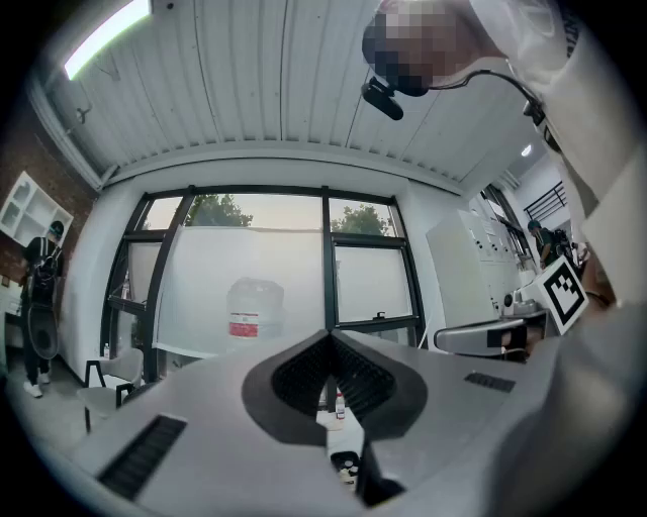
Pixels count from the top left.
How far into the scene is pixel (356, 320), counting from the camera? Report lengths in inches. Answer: 48.8 inches
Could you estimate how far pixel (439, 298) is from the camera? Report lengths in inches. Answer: 44.0 inches
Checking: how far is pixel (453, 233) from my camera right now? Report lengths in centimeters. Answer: 101.8 centimeters
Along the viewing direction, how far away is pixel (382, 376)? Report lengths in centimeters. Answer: 6.1 centimeters
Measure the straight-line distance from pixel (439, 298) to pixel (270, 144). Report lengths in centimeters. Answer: 217.8 centimeters
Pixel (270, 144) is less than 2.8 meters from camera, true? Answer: yes
